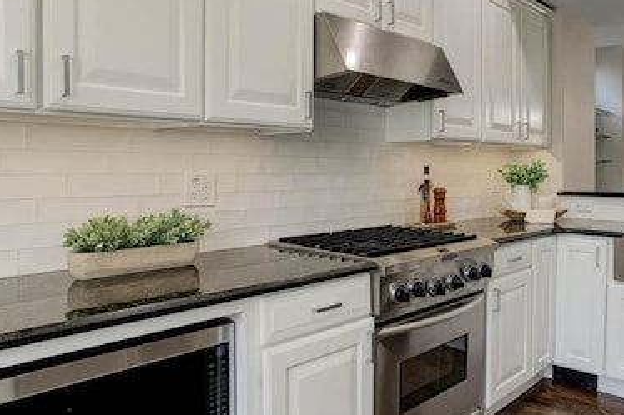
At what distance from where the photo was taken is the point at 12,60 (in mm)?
1444

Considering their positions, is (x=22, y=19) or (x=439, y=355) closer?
(x=22, y=19)

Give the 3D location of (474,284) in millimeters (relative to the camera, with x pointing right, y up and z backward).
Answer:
(729, -343, -2288)

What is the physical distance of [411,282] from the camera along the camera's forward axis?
1957mm

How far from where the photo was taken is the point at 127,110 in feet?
5.37

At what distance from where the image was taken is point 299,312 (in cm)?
166

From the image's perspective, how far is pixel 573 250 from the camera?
2886 millimetres

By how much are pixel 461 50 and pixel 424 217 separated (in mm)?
933

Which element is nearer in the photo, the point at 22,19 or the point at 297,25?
the point at 22,19

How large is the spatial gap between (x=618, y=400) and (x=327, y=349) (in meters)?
2.00

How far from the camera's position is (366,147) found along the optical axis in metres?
2.75

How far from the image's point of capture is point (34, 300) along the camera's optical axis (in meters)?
1.44

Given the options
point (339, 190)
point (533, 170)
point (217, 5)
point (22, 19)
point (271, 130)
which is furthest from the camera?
point (533, 170)

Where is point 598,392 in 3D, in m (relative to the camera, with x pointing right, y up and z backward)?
(1.64, -1.07, -2.84)

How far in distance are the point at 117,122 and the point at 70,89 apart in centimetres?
27

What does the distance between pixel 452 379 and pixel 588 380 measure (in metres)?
1.21

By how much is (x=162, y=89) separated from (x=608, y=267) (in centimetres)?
243

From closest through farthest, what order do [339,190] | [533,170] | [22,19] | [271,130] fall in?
[22,19], [271,130], [339,190], [533,170]

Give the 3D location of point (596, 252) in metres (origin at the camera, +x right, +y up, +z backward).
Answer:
(1.60, -0.26, -2.79)

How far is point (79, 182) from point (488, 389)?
1948mm

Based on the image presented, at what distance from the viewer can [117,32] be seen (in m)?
1.60

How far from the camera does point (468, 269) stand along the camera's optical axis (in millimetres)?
2203

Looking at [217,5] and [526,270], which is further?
[526,270]
